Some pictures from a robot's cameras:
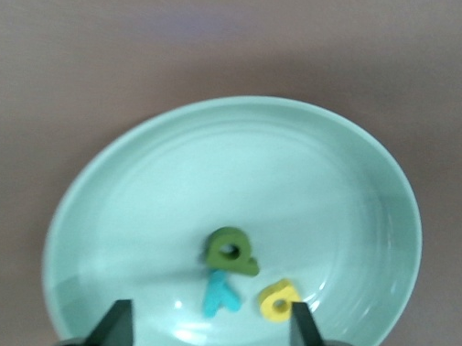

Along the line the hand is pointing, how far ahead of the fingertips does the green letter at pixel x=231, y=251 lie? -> 4.3 cm forward.
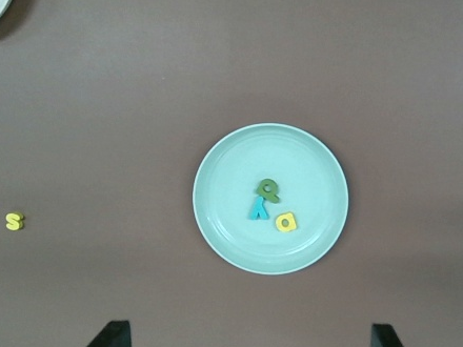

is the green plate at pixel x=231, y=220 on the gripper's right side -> No.
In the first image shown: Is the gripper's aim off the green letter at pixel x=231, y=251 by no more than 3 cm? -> Yes.
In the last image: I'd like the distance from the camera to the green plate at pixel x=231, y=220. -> Depth: 54.7 cm.
